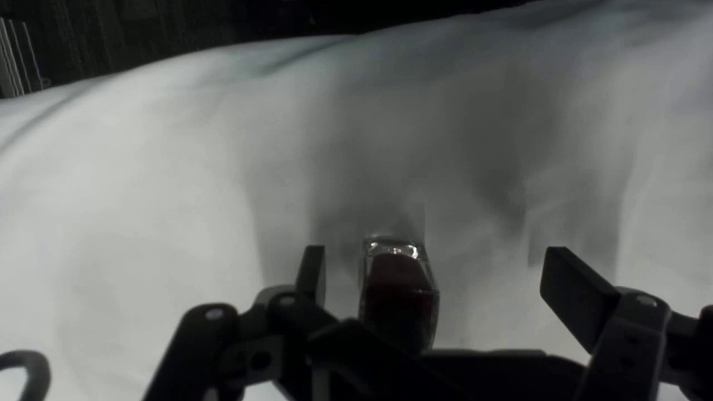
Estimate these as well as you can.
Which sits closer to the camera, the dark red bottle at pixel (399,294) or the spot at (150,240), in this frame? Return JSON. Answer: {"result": "dark red bottle at pixel (399,294)"}
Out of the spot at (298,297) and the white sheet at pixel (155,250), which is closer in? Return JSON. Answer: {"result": "spot at (298,297)"}
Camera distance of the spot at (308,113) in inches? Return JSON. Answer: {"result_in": 6.5}
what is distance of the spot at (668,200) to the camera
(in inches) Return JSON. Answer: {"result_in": 6.7}
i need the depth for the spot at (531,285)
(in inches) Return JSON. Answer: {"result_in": 7.1}
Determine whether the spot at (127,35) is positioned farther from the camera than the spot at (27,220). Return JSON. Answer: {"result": true}
